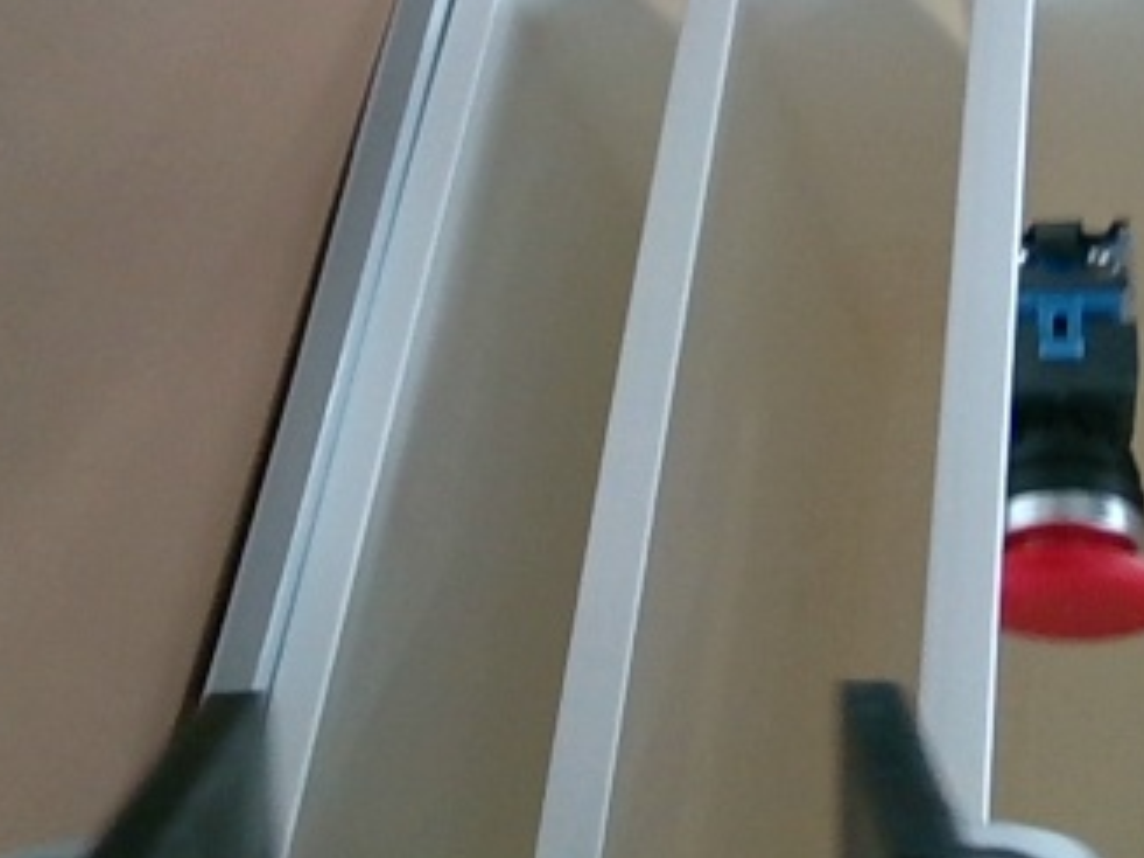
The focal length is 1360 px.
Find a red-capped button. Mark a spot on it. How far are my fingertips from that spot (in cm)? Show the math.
Where the fingertips would meet: at (559, 745), depth ≈ 16.4 cm
Red-capped button: at (1079, 583), depth ≈ 24.7 cm
Forward = object depth − fingertip depth = 24.7 − 16.4 = 8.3 cm
Right of the fingertips ≈ 9.0 cm
Down from the fingertips ≈ 0.2 cm
Straight-line distance = √(forward² + right² + down²) = √(8.3² + 9.0² + 0.2²) = 12.2 cm
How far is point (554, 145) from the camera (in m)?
0.360
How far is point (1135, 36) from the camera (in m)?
0.328
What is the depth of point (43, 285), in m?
0.236
